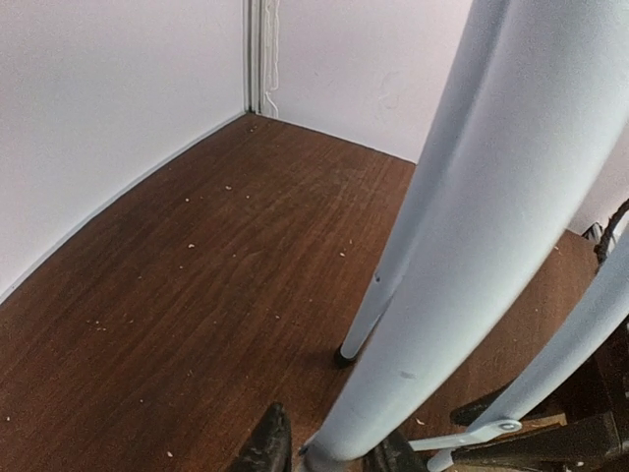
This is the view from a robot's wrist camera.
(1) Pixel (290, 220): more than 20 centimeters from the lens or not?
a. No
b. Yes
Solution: b.
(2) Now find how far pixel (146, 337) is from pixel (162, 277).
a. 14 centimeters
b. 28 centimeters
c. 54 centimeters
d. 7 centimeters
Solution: d.
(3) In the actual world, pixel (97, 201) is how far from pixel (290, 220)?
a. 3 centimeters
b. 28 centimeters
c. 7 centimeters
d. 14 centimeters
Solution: b.
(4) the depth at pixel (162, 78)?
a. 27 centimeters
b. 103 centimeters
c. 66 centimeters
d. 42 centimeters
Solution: d.
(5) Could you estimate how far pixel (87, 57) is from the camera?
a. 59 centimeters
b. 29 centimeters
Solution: b.
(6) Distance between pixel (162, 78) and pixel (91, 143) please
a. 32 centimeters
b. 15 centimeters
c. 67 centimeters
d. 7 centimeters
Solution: b.
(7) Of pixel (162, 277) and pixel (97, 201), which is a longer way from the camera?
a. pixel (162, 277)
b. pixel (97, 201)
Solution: b.
